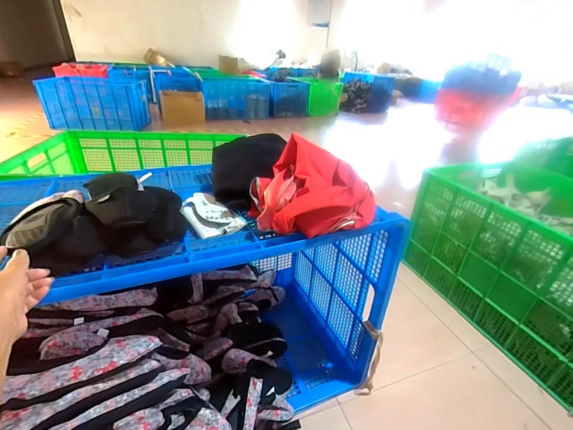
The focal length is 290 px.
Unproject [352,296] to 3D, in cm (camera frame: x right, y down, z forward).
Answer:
(21.8, 27.1, 97.4)

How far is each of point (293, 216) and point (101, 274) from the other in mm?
343

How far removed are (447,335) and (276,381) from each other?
82.9cm

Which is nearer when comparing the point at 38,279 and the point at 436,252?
the point at 38,279

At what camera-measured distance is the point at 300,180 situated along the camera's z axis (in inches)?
24.88

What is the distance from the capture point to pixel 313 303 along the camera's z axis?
1.253 m

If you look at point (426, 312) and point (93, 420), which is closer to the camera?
point (93, 420)

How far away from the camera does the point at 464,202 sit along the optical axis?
1309 mm

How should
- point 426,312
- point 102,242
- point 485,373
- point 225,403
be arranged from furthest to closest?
point 426,312 → point 485,373 → point 225,403 → point 102,242

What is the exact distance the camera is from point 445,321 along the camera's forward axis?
127.3 centimetres

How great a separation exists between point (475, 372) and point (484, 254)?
1.580 ft

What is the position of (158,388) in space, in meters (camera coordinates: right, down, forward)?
(-0.241, 0.325, 0.550)

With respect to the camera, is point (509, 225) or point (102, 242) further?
point (509, 225)

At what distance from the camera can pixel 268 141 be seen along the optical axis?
88.0cm

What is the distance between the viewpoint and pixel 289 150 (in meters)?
0.705

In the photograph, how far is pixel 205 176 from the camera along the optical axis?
0.931 m

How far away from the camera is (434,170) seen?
137.6 centimetres

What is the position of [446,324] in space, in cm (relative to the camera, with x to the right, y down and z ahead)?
(69.1, 47.4, 126.5)

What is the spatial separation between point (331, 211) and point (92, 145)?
64.98 inches

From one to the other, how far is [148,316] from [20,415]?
0.353 m

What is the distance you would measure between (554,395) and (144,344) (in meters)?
1.357

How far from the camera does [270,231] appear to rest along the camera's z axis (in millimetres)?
626

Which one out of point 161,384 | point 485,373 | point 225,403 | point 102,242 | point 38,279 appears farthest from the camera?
point 485,373
